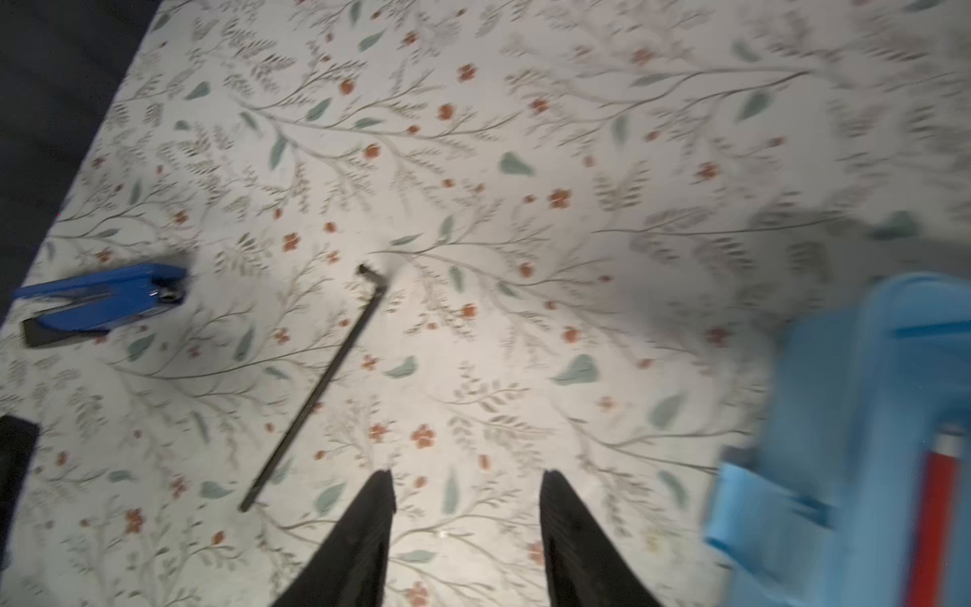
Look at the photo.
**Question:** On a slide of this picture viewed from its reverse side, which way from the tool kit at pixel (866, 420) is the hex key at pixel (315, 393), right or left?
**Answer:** Right

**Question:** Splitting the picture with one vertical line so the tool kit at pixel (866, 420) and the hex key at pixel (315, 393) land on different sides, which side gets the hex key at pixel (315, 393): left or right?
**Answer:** Left

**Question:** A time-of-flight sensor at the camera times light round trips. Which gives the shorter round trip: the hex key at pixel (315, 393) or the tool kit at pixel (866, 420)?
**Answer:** The tool kit

